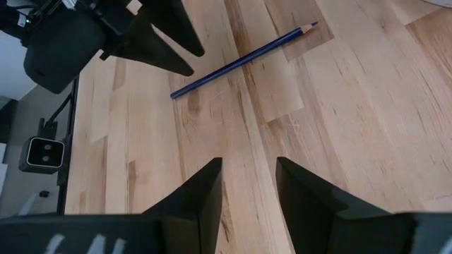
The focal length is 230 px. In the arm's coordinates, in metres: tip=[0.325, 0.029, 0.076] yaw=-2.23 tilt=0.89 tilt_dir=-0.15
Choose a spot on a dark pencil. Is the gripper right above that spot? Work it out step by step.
Dark pencil: at (301, 30)
Spot straight below the gripper: (301, 187)
Offset right in the picture ≈ 0.019 m
Offset up in the picture ≈ 0.139 m
Picture right, in the arm's axes = (cos(yaw), sin(yaw)) = (cos(-2.23), sin(-2.23)) = (-0.612, -0.790)
Picture up, in the arm's axes = (-sin(yaw), cos(yaw)) = (0.790, -0.612)
Move = offset right × picture right + offset up × picture up = 0.019 × (-0.612, -0.790) + 0.139 × (0.790, -0.612) = (0.098, -0.100) m
New position = tip + move = (0.325, 0.029) + (0.098, -0.100) = (0.423, -0.071) m
Length of the move = √(0.098² + (-0.100)²) = 0.140 m
Lined up (within 0.02 m)? 0.140 ≥ 0.02, so no
